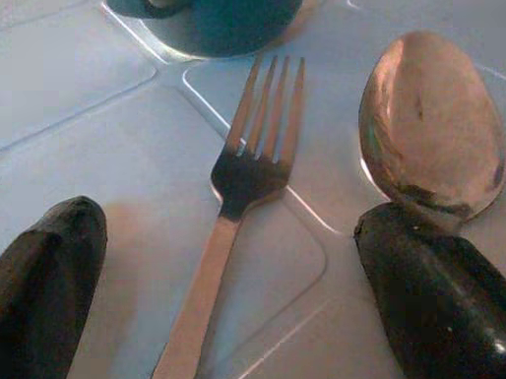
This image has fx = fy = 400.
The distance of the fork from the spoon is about 6.4 centimeters.
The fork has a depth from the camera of 10.8 centimeters.
